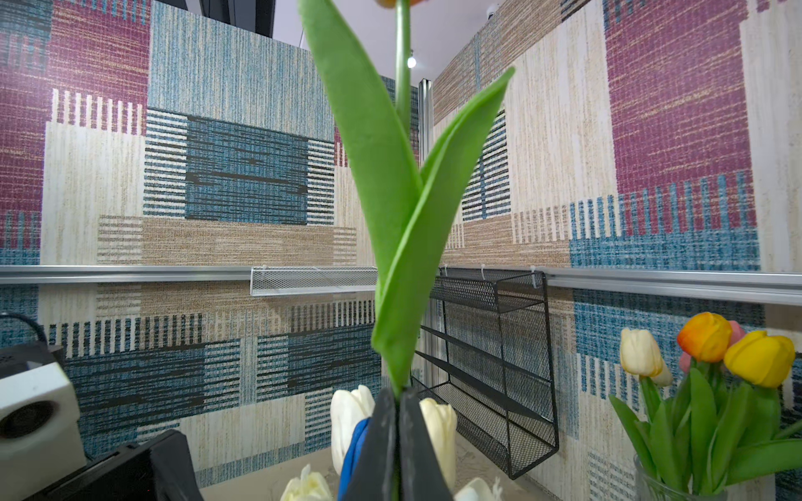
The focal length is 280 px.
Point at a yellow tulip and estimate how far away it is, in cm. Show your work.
Location: (703, 338)
Opposite edges: (697, 360), (711, 312)
Size in pixels = sqrt((711 - 697)^2 + (360 - 312)^2) = 50 px
Actual size ≈ 4.5 cm
Distance from the camera = focal length * actual size / size in pixels = 280 * 4.5 / 50 = 25.2 cm
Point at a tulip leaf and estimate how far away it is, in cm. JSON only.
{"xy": [628, 418], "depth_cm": 30.0}
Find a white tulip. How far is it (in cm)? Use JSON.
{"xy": [352, 404], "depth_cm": 16.5}
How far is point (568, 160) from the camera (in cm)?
50.5
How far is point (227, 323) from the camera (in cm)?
64.1
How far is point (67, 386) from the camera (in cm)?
14.7
